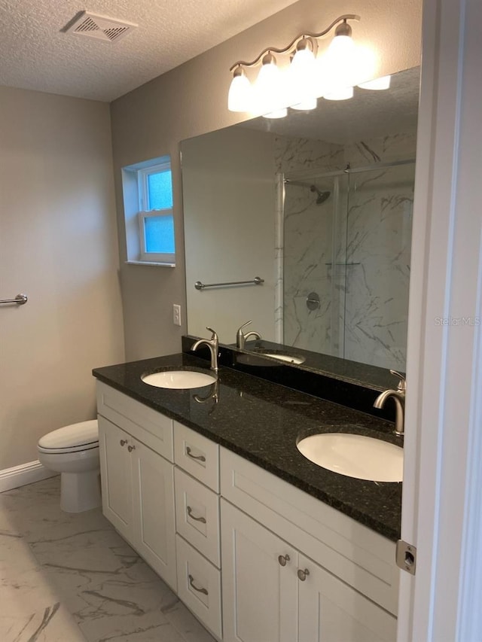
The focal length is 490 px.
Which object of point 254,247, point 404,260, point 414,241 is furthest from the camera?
point 254,247

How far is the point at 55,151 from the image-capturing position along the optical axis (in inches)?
113

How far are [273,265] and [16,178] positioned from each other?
5.26ft

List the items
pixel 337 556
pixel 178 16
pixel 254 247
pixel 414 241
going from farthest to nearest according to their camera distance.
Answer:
pixel 254 247 → pixel 178 16 → pixel 337 556 → pixel 414 241

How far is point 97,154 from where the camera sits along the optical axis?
9.88 feet

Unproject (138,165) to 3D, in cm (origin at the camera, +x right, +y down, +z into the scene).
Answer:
(-60, -91, 287)

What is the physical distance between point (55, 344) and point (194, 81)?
1.70 m

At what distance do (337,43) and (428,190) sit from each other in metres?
1.17

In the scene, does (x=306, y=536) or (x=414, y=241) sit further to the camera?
(x=306, y=536)

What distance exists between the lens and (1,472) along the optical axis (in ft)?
9.50

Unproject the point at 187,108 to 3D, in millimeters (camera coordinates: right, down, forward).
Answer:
(-264, -1043, 2414)

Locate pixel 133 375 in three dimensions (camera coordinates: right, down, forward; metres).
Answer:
(-0.48, 0.25, 2.22)

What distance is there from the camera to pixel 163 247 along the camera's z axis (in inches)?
114

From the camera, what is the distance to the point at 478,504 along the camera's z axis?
28.5 inches

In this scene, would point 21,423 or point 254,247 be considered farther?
point 21,423

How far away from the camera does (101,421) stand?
2.36m

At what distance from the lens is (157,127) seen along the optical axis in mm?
2631

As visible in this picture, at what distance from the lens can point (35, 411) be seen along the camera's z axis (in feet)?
9.76

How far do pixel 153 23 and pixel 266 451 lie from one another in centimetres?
169

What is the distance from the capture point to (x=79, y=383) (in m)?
3.13

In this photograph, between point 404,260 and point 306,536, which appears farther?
point 404,260

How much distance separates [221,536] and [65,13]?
6.41 ft

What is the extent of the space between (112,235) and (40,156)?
607 mm
